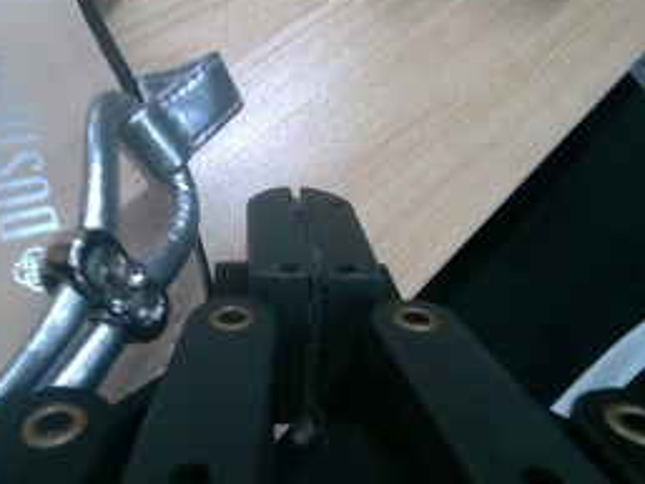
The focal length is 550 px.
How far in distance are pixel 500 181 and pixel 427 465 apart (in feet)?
0.452

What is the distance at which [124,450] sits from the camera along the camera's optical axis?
63 millimetres

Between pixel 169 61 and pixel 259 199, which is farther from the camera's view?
pixel 169 61

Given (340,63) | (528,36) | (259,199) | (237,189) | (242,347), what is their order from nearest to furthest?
(242,347) → (259,199) → (237,189) → (340,63) → (528,36)

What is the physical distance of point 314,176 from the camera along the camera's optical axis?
16.2 centimetres

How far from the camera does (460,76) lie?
0.194 metres

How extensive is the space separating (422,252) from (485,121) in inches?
2.23

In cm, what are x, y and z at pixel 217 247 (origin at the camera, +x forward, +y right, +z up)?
(14.4, -2.9, -0.1)

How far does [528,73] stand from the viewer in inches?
8.10

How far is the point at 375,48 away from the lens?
0.612 feet

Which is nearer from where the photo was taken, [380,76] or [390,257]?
[390,257]

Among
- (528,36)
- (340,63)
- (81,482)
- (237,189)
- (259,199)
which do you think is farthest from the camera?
(528,36)

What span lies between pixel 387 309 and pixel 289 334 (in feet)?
0.053

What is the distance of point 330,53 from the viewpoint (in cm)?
17.9

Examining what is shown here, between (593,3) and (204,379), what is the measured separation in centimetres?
23.6

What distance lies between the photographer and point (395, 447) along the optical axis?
0.075m

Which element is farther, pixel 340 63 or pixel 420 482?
pixel 340 63

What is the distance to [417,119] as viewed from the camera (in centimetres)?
18.2

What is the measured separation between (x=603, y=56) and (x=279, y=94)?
134mm

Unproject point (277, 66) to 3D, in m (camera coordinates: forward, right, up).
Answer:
(0.171, -0.015, 0.055)

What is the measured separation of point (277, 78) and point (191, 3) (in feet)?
0.121

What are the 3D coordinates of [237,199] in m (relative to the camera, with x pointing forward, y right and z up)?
(0.151, -0.024, 0.012)

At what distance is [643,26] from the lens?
0.237m
